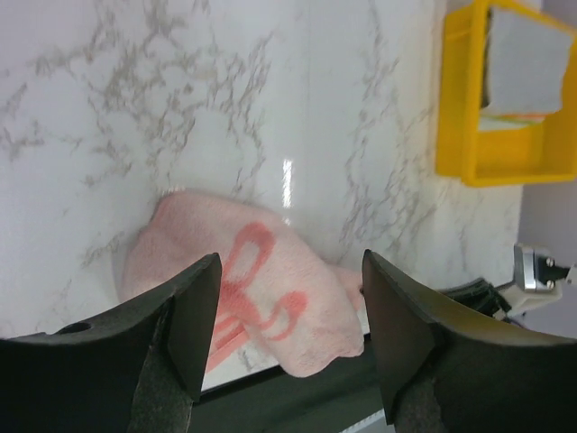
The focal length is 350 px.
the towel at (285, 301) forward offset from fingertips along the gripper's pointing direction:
0.068 m
